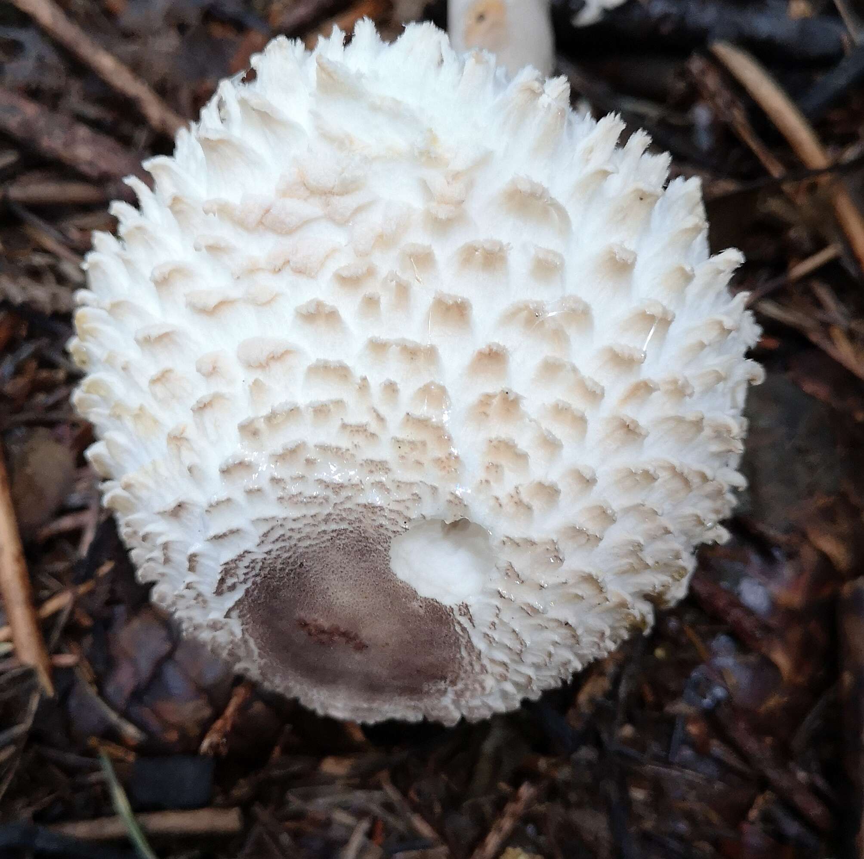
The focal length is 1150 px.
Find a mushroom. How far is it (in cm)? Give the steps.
Position in the image: (412, 379)
Edges: (236, 79), (578, 670)
Apparent size = sqrt((578 - 236)^2 + (670 - 79)^2) = 683 px
True size: about 9.7 cm
Distance = focal length * true size / apparent size = 1150 * 9.7 / 683 = 16.3 cm
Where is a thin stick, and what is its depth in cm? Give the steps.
Position in the image: (158, 823)
Edges: (53, 830), (241, 818)
Apparent size = sqrt((241 - 53)^2 + (830 - 818)^2) = 188 px
True size: about 3.3 cm
Distance = focal length * true size / apparent size = 1150 * 3.3 / 188 = 20.2 cm
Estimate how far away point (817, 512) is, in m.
0.220
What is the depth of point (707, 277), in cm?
16.6
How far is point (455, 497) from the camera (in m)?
0.160
